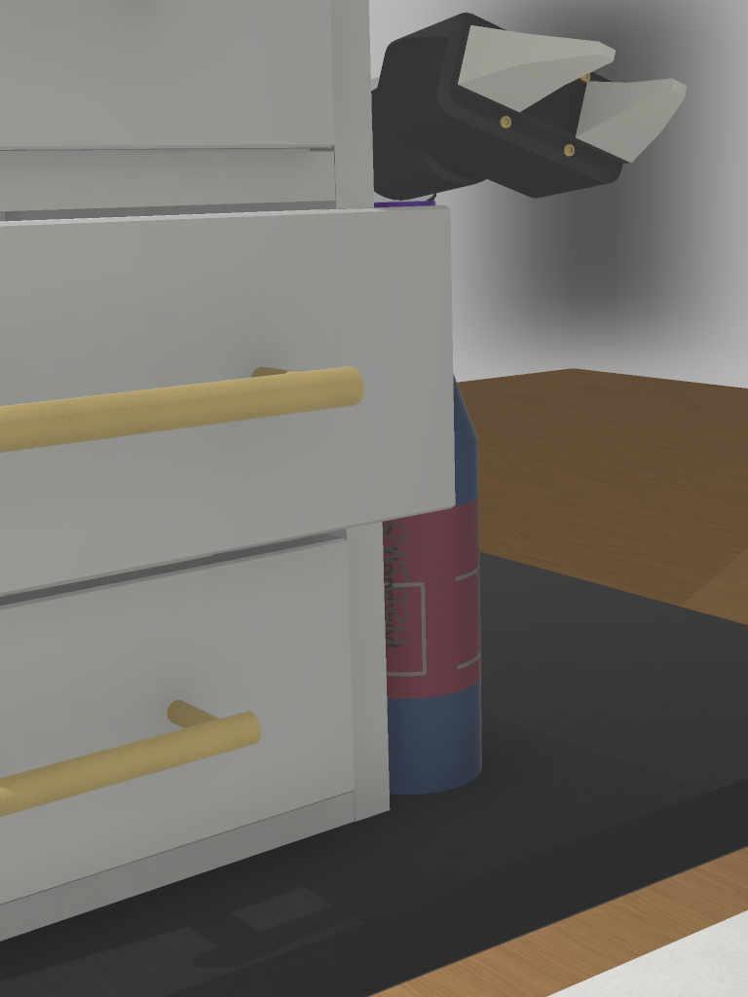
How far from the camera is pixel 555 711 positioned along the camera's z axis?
698 mm

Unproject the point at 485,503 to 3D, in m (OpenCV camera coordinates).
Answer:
(0.300, 0.014, 4.104)

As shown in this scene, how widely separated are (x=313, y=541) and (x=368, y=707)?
76 millimetres

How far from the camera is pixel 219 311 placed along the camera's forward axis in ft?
1.41

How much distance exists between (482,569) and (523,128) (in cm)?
38.2

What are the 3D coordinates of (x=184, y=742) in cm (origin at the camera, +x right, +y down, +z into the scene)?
(-5.9, 7.6, 47.3)

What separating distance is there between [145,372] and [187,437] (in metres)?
0.02

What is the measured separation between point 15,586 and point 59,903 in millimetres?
153

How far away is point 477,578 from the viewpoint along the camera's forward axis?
611mm

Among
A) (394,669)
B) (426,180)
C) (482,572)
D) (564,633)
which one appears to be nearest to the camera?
(394,669)

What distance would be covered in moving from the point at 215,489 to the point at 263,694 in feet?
0.39

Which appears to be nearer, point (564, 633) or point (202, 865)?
point (202, 865)

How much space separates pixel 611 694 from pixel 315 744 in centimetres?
21.4

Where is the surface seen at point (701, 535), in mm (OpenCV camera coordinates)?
(787, 90, 3668)

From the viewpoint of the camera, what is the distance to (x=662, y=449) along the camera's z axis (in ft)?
15.95

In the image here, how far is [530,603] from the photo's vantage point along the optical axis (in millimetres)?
878

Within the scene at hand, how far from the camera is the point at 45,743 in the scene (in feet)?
1.58

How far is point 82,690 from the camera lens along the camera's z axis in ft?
1.60

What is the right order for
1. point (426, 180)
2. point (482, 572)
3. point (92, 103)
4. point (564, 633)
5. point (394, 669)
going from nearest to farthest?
point (92, 103) → point (394, 669) → point (426, 180) → point (564, 633) → point (482, 572)

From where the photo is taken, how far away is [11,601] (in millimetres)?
472

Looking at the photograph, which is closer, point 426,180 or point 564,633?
point 426,180

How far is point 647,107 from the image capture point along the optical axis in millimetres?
609

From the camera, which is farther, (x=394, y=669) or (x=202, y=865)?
(x=394, y=669)
